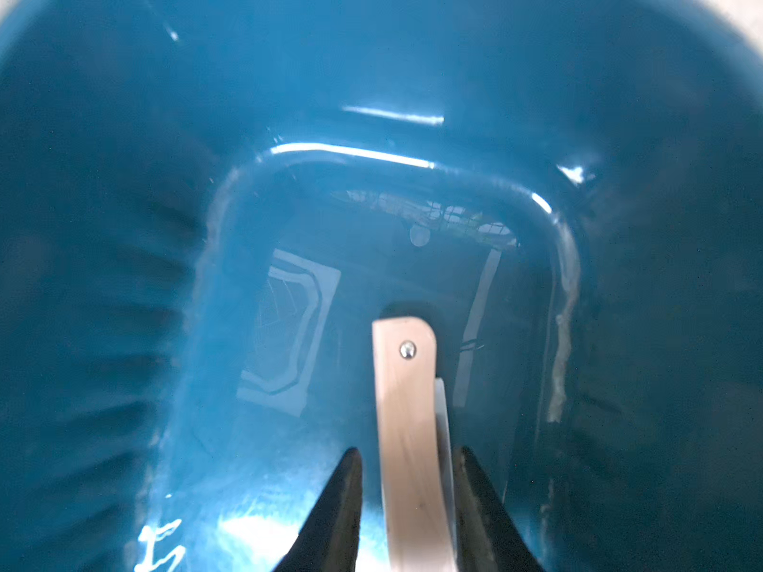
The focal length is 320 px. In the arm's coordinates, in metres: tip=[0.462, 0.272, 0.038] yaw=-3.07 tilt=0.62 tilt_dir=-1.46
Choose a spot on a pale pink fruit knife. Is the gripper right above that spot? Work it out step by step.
Pale pink fruit knife: pixel (407, 420)
Spot straight below the gripper: (406, 468)
Offset right in the picture ≈ 0.000 m
Offset up in the picture ≈ 0.014 m
Picture right, in the arm's axes = (cos(yaw), sin(yaw)) = (cos(-3.07), sin(-3.07)) = (-0.997, -0.072)
Picture up, in the arm's axes = (-sin(yaw), cos(yaw)) = (0.072, -0.997)
Move = offset right · picture right + offset up · picture up = 0.000 · (-0.997, -0.072) + 0.014 · (0.072, -0.997) = (0.001, -0.014) m
Target = tip + move = (0.462, 0.272) + (0.001, -0.014) = (0.463, 0.258) m
Length of the move = √(0.001² + (-0.014)²) = 0.014 m
Lined up (within 0.02 m)? 0.014 < 0.02, so yes
